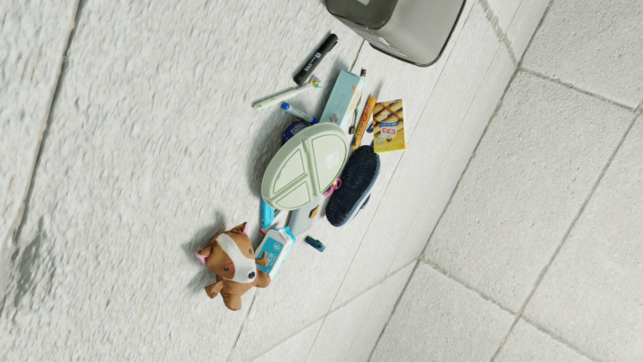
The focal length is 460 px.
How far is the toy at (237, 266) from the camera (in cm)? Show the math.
Edge pixels: (203, 248), (240, 308)
Physical size ≈ 14.6 cm
Apparent size = √((240 − 203)² + (308 − 248)²) = 70 px
Distance from the camera = focal length × physical size / apparent size = 460 × 14.6 / 70 = 95.9 cm
